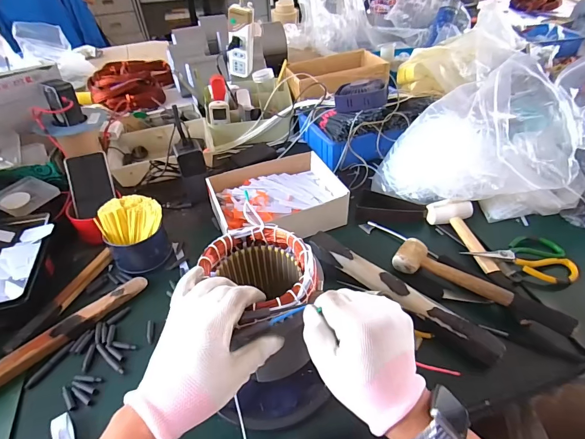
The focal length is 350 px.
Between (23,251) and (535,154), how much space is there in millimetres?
916

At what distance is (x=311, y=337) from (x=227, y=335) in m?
0.079

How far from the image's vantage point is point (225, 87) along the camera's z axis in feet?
2.877

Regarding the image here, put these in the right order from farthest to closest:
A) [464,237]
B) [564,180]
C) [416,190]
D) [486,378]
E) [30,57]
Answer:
[30,57] → [416,190] → [464,237] → [564,180] → [486,378]

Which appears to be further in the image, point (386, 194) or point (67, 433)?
point (386, 194)

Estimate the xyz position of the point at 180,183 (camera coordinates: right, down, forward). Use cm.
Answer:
(-25.0, -8.0, 78.7)

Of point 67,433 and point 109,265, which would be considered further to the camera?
point 109,265

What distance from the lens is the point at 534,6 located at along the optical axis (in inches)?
79.29

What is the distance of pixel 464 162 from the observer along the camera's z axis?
2.098 ft

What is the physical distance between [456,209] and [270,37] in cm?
94.6

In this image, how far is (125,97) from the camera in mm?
1144

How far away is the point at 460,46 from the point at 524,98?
1.505 ft

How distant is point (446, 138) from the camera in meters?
0.661

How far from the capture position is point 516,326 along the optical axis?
0.536 meters

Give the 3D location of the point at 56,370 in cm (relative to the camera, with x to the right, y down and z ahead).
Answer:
(-34.1, 21.8, 50.7)

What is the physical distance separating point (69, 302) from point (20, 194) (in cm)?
33.1

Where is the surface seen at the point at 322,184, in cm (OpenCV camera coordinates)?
(6.5, -7.5, 75.4)

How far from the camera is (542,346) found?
1.728ft

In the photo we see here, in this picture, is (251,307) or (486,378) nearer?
(251,307)

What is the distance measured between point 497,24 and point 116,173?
1.110 metres

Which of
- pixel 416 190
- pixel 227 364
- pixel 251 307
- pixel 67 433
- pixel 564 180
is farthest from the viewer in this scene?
pixel 416 190

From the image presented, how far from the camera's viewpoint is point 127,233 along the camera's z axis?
62.1 centimetres

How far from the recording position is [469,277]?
55.7cm
